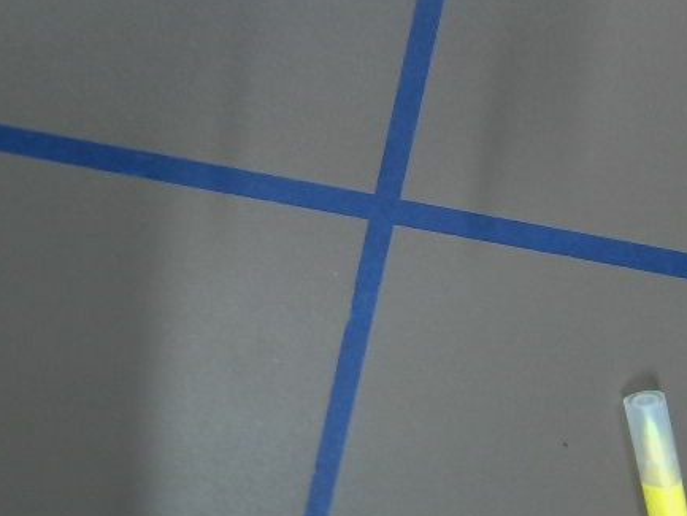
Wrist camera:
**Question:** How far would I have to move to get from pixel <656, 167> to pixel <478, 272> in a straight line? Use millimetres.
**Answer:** 79 millimetres

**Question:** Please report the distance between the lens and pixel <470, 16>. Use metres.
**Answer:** 0.276 metres

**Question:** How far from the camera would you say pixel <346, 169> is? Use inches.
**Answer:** 11.0 inches

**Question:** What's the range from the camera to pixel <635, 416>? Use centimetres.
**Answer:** 29.8 centimetres

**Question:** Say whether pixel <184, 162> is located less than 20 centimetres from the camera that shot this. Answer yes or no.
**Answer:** No

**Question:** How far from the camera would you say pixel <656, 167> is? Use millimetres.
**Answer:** 292 millimetres

